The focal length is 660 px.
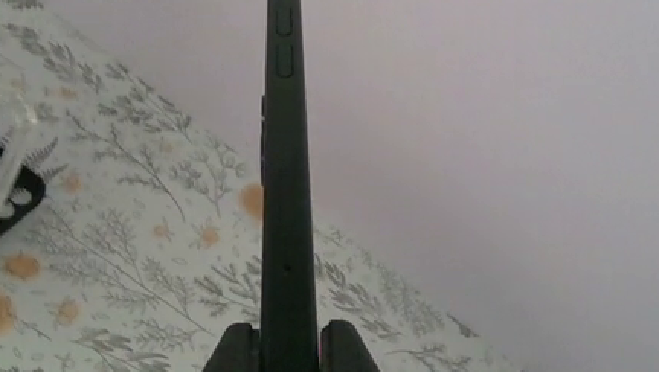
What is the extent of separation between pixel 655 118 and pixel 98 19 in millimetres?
465

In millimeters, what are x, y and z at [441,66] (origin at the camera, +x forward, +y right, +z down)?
(486, 82, -89)

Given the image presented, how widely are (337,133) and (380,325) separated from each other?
16.4 centimetres

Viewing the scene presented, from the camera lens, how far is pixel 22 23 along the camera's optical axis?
1.870 feet

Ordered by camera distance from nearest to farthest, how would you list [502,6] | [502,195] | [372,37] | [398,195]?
[502,6] < [372,37] < [502,195] < [398,195]

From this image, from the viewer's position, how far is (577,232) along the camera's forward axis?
1.702ft

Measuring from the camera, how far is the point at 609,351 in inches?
22.40

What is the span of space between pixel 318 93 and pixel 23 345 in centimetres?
28.6

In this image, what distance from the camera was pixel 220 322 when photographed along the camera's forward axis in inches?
19.31

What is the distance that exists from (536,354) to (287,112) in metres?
0.538

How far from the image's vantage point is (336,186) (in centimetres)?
58.4

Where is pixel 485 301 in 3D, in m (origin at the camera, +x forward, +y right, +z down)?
(0.590, 0.135, 0.099)

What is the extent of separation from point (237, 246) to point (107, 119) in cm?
15.7

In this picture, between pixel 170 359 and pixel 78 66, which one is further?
pixel 78 66

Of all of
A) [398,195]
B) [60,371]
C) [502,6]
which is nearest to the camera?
[60,371]

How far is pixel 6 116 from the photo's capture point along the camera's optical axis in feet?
1.647

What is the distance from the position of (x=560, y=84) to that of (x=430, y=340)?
0.247 metres

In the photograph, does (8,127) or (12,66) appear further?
(12,66)

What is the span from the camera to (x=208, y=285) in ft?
1.650

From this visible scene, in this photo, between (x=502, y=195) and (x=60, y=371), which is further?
(x=502, y=195)

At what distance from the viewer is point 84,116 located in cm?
54.2

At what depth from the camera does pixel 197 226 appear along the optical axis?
53.2 cm

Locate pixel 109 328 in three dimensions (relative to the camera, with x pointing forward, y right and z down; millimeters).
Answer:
(444, -150, 96)
